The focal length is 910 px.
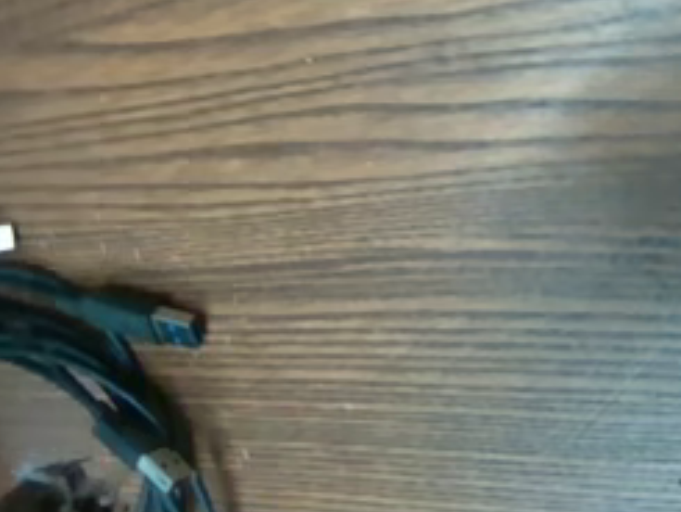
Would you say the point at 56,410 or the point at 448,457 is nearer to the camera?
the point at 448,457

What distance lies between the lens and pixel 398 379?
255mm

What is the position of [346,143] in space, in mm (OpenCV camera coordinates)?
(2, -30, 240)

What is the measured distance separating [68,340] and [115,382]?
23 mm

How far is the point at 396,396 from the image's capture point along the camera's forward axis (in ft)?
0.84

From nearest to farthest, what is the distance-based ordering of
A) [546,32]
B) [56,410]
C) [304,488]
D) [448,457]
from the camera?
[546,32]
[448,457]
[304,488]
[56,410]

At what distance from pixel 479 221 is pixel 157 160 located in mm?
100

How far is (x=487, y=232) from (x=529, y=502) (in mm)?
76

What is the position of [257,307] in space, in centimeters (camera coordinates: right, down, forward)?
(-2.3, 1.4, 26.9)

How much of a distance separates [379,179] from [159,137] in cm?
7.0

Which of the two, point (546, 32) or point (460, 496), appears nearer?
point (546, 32)

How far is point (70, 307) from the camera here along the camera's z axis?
297mm

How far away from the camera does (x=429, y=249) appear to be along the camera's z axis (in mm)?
238

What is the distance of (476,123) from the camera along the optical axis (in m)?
0.22

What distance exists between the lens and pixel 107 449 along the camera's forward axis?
0.31 m

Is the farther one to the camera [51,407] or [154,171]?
[51,407]

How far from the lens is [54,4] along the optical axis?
0.888 feet

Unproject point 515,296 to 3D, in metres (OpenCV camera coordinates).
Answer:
(0.046, 0.010, 0.231)

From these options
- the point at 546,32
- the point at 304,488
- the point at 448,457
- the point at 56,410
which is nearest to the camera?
the point at 546,32

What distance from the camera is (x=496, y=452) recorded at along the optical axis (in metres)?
0.25

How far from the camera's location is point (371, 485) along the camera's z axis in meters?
0.27

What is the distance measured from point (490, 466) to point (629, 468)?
0.04 m

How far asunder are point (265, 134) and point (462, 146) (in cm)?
5.7
